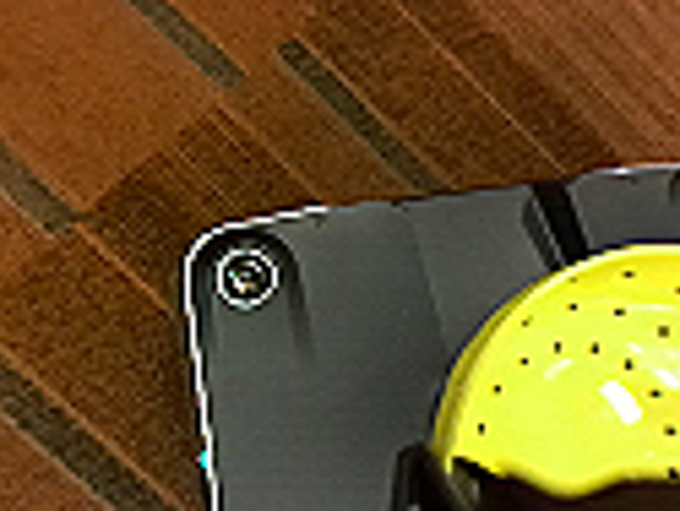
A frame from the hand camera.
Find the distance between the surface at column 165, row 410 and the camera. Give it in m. 0.664 m.
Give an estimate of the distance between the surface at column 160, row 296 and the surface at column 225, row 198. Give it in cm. 17.0 cm.
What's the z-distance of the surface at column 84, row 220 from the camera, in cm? 68.8 cm.
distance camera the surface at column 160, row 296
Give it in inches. 27.2 in.
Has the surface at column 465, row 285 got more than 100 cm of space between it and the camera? No.
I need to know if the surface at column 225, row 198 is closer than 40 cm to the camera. No.
